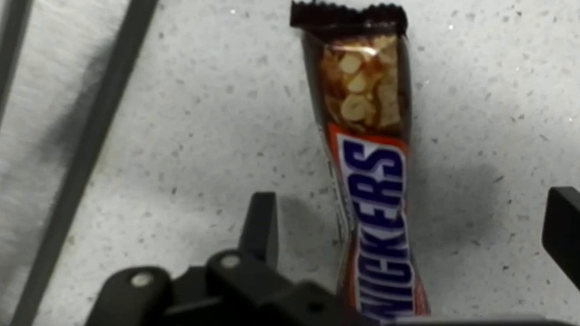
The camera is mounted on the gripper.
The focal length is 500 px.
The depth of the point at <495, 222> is 19.4 cm.
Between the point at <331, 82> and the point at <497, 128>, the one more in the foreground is the point at <331, 82>.
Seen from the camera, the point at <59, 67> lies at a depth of 16.4 cm.
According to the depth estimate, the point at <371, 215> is 16.1 cm from the camera.
